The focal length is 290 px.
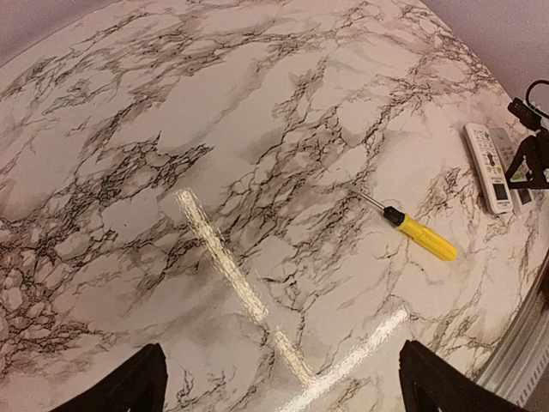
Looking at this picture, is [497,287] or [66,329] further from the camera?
[497,287]

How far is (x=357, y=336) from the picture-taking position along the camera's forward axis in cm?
24.5

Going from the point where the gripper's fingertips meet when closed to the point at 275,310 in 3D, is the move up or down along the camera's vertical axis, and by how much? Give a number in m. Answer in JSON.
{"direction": "down", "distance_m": 0.031}

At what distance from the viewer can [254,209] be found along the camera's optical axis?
0.863 ft

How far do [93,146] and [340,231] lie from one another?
0.868 ft

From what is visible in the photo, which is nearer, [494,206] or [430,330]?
[430,330]

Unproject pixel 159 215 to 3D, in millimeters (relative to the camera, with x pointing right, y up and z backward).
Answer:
(-108, -3, -246)

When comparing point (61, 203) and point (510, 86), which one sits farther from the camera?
point (510, 86)

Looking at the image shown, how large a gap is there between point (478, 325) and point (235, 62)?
1.398 ft

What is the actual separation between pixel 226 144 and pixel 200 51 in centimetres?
14.0

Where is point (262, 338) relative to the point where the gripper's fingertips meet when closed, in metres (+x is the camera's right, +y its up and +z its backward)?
(-0.016, -0.055, -0.138)

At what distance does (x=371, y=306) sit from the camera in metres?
0.26

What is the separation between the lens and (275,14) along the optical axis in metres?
0.35

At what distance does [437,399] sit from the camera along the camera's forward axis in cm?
6.4

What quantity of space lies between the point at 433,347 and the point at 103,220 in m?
0.35

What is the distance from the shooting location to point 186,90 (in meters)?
0.29

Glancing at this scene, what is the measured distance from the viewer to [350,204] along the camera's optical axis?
282 mm

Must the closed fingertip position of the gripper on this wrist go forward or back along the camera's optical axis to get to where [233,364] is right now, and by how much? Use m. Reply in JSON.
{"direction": "forward", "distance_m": 0.127}

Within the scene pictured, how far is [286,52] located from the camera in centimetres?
32.8

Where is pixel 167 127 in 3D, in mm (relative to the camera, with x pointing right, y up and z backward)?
(-114, 86, -271)

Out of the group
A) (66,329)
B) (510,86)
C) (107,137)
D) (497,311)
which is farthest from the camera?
(510,86)

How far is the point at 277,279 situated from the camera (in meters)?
0.25

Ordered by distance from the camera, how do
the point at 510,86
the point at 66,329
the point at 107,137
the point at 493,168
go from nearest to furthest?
the point at 66,329, the point at 107,137, the point at 493,168, the point at 510,86

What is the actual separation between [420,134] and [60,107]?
17.34 inches

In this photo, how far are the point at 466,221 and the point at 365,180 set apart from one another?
14.6cm

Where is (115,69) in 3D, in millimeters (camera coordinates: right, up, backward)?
(-198, 171, -281)

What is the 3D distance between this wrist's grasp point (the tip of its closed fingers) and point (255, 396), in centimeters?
16.3
